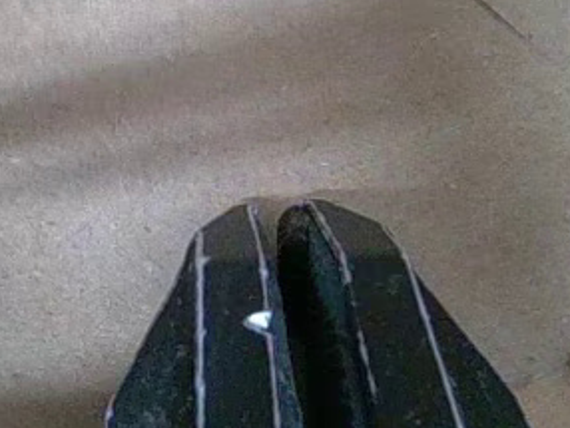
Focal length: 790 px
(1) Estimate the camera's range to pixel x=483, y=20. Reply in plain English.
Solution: The camera is separated from pixel x=483, y=20 by 12.6 centimetres.
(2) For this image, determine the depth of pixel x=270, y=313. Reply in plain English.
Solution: Pixel x=270, y=313 sits 7.3 centimetres from the camera.
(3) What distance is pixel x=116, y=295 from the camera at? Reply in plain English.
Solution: The z-distance from the camera to pixel x=116, y=295 is 9.7 centimetres.
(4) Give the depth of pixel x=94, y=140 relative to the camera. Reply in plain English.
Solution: Measured from the camera, pixel x=94, y=140 is 10.8 centimetres away.
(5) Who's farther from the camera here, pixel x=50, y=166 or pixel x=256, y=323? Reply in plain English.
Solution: Seen from the camera, of pixel x=50, y=166 and pixel x=256, y=323 the further one is pixel x=50, y=166.
